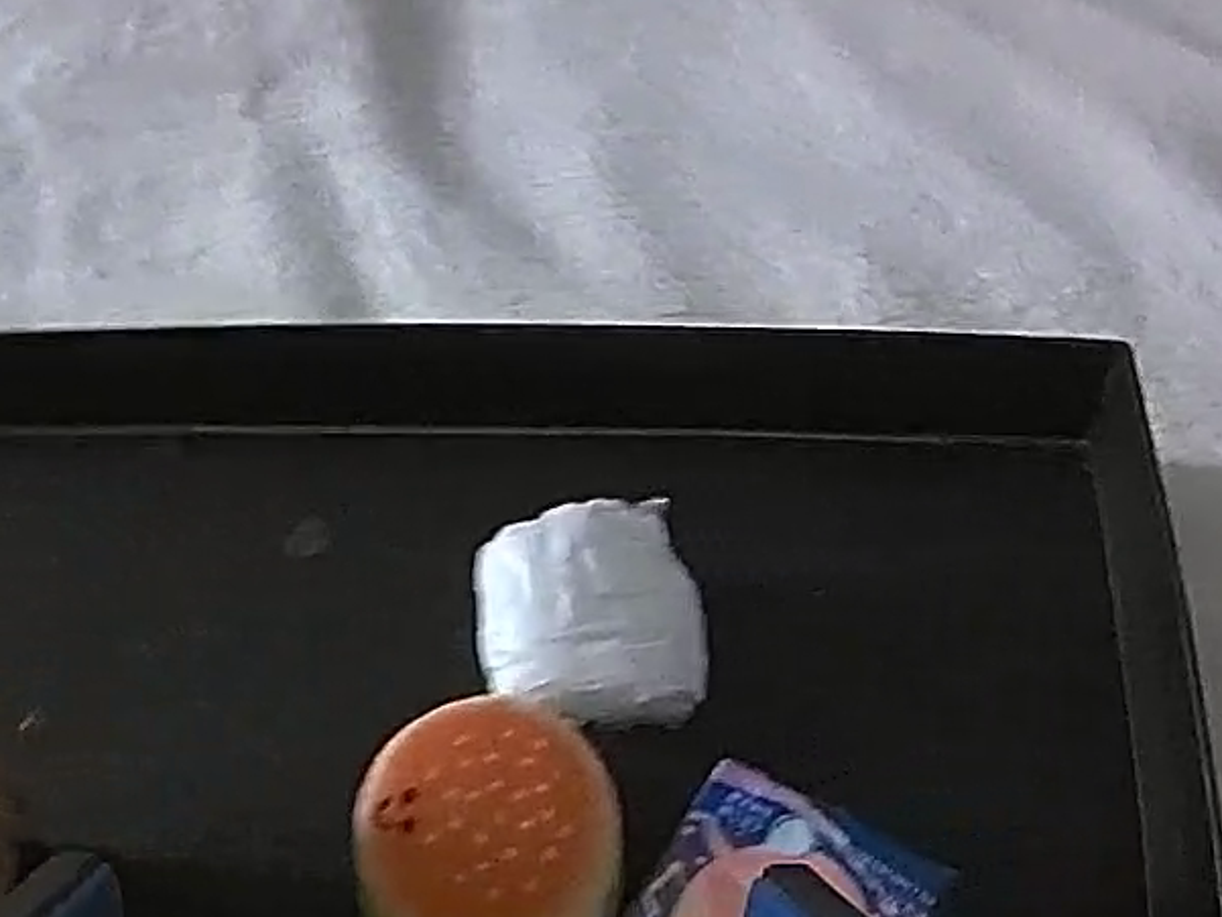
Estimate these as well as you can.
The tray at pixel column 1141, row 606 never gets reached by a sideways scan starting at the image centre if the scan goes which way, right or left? left
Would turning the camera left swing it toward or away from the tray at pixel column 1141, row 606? away from
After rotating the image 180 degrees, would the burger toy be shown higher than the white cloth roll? yes
